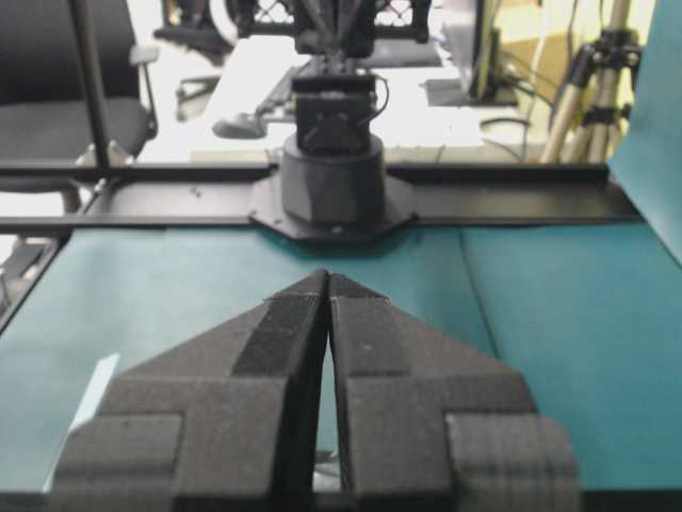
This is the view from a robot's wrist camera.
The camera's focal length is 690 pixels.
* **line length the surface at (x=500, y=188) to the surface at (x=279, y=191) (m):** 0.291
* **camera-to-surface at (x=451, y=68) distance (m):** 1.499
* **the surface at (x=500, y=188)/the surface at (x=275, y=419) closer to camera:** surface at (x=275, y=419)
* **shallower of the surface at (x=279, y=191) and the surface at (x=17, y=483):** surface at (x=17, y=483)
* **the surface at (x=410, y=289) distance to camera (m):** 0.698
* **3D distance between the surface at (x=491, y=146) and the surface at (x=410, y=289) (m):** 0.516
